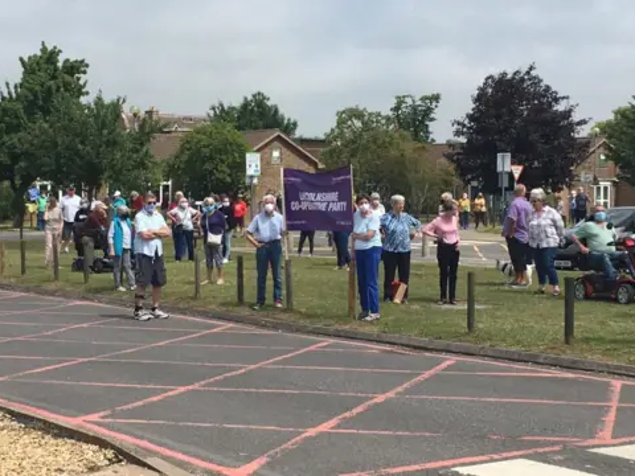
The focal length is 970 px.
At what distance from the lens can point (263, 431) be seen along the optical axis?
24.6 ft

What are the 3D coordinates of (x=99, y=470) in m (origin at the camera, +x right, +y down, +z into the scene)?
(-1.38, 1.48, 6.15)

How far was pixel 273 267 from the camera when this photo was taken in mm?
15194

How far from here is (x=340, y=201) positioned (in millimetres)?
14318

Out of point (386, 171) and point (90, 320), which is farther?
point (386, 171)

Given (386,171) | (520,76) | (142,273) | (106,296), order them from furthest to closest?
(386,171) → (520,76) → (106,296) → (142,273)

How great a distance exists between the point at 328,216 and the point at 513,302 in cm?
331

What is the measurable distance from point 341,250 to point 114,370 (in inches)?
471

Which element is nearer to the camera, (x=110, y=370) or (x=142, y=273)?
(x=110, y=370)

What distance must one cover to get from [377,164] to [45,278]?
3716 cm

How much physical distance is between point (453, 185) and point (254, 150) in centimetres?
1370

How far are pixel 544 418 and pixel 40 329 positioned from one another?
26.3ft

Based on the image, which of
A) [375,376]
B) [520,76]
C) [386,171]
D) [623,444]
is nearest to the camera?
[623,444]

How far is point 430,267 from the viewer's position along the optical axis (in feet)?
73.3

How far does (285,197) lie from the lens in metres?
14.8

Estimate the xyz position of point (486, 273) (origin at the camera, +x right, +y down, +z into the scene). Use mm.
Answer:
(3565, 741, 20378)

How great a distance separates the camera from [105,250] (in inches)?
830

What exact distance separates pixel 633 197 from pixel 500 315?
65.7 meters

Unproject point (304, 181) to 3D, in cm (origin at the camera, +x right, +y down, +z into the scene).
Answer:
(-19, -85, 1463)

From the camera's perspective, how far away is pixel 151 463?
6.24 m

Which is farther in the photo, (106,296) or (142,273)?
(106,296)

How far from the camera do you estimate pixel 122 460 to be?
6394mm

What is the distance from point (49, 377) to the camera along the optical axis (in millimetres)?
9843
